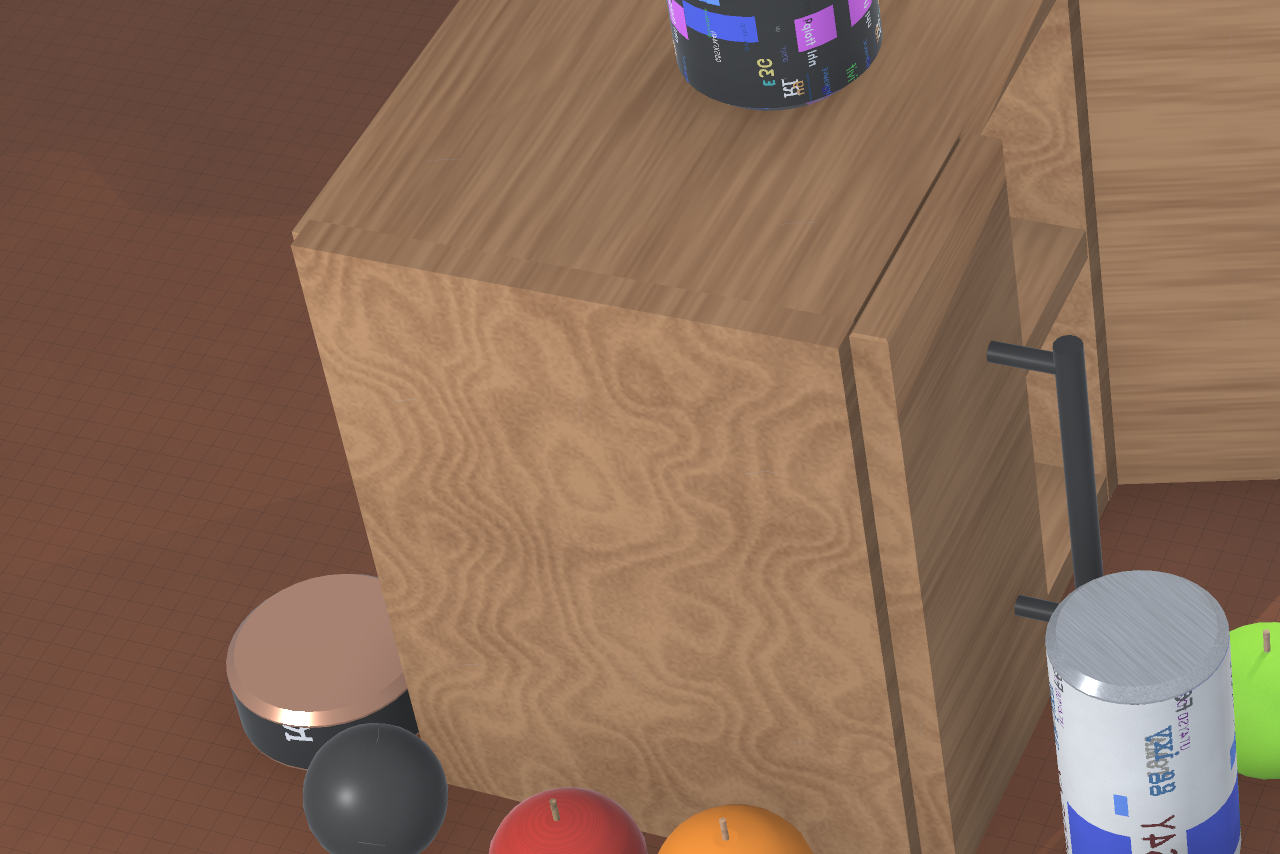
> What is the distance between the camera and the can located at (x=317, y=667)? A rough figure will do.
1.6m
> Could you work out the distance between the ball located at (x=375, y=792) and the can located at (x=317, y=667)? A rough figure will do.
0.1m
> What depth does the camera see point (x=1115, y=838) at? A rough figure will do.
1.4m
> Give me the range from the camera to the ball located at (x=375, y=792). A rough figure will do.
1.5m
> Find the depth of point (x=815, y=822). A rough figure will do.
1.5m
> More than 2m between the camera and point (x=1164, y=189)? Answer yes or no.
No
